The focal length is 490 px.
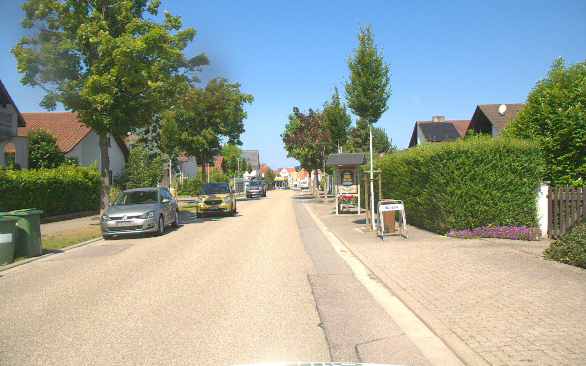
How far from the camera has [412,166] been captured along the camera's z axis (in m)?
15.5

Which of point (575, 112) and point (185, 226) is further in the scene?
point (185, 226)

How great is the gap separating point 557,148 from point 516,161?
2.50 meters

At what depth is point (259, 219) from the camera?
66.4 ft

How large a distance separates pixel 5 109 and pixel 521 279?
24418 mm

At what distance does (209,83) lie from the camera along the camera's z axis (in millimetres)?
39787

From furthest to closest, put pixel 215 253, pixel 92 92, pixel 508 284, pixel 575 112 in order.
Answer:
1. pixel 92 92
2. pixel 575 112
3. pixel 215 253
4. pixel 508 284

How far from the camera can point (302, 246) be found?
11.9m

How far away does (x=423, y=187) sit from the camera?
14.8 metres

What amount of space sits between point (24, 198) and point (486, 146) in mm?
17524

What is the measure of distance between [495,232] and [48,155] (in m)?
25.3

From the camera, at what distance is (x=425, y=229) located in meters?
14.5

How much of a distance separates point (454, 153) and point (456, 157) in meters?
0.11

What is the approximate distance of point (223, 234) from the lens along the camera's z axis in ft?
48.1

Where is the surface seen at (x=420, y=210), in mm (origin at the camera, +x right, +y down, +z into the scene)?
(3848, 914, 15520)

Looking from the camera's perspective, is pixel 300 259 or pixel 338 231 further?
pixel 338 231

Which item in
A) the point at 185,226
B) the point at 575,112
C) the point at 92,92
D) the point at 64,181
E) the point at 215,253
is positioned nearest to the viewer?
the point at 215,253

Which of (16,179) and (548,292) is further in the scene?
(16,179)

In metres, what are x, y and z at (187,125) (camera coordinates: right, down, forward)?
(-8.72, -4.09, 38.87)

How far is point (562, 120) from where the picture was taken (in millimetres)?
14391

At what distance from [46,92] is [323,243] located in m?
10.1

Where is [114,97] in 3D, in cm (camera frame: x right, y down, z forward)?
(-686, -294, 1846)

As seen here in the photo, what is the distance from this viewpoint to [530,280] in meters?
7.20
